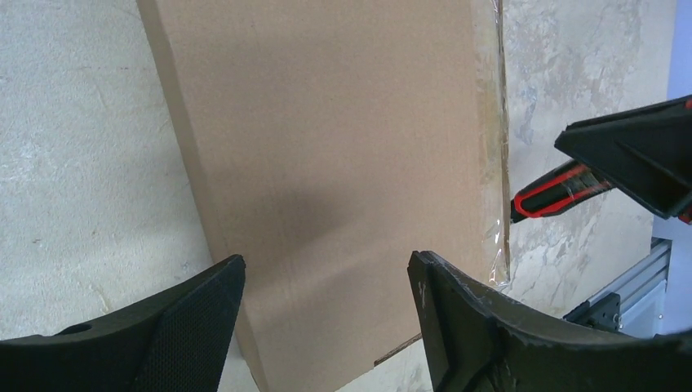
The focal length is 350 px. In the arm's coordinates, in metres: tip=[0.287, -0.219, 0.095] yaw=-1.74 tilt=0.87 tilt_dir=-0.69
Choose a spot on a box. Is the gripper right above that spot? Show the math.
Box: pixel (334, 95)
Spot straight below the gripper: (314, 247)
Error right in the picture ≈ 0.009 m
Error up in the picture ≈ 0.070 m
Picture right, in the arm's axes = (cos(yaw), sin(yaw)) = (cos(-1.74), sin(-1.74)) = (-0.168, -0.986)
Picture up, in the arm's axes = (-sin(yaw), cos(yaw)) = (0.986, -0.168)
Move = error right * picture right + error up * picture up = 0.009 * (-0.168, -0.986) + 0.070 * (0.986, -0.168) = (0.068, -0.021) m
New position = tip + move = (0.287, -0.219) + (0.068, -0.021) = (0.355, -0.240) m
Length of the move = sqrt(0.068^2 + (-0.021)^2) = 0.071 m
Lined up (within 0.02 m)? 0.071 >= 0.02, so no
